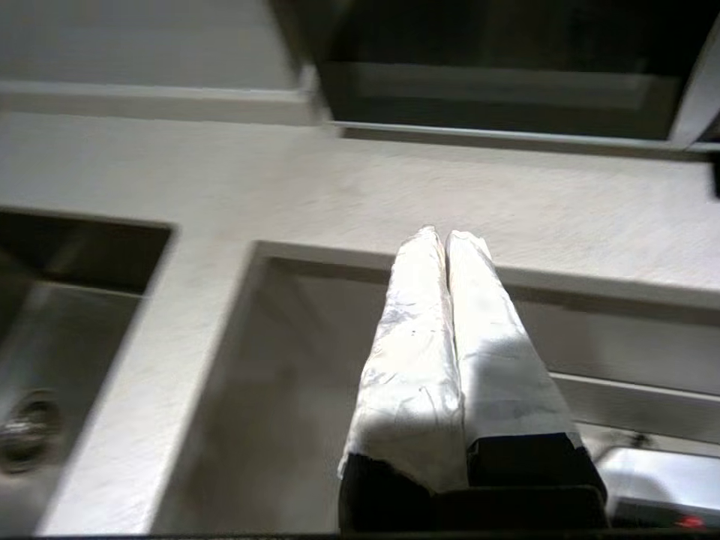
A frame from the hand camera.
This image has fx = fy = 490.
> Please estimate how far the point at (544, 273) lies from the steel sink at pixel (12, 376).
0.859 metres.
> Please estimate how far the point at (242, 185) lies from the point at (513, 57).
0.340 metres.
> Please estimate how far the point at (175, 101) lies from the point at (202, 346).
0.347 metres.
> Please estimate how far the point at (653, 493) lies from the point at (24, 42).
1.222 metres.
> How far back from the lens is the steel sink at pixel (12, 376)?
0.847 metres.
> What distance separates the point at (202, 346) from the camera?
0.518 metres.
> Compare the depth of the point at (24, 42) and the point at (544, 273). Which is farther?
The point at (24, 42).
> Range to the point at (513, 57)?
0.434 metres.
